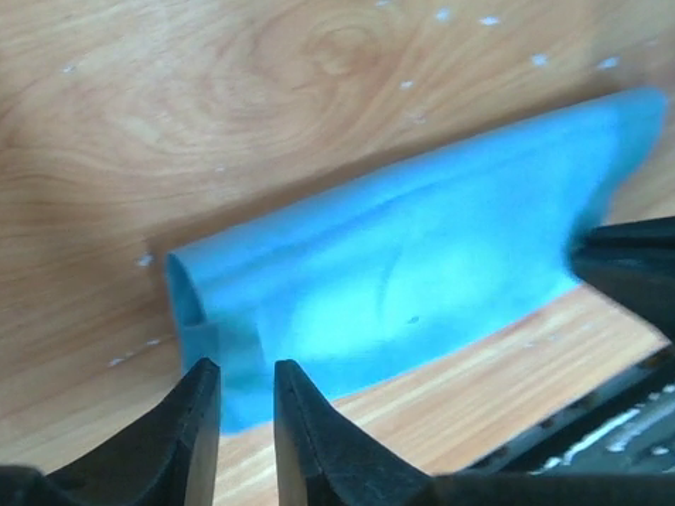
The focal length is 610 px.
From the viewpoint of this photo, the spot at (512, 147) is 16.3 centimetres away.
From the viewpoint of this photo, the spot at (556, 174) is 17.6 centimetres away.
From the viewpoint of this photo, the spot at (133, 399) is 14.0 centimetres away.
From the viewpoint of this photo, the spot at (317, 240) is 14.0 centimetres away.
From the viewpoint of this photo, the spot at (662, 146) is 20.9 centimetres away.
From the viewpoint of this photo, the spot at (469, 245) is 17.2 centimetres away.
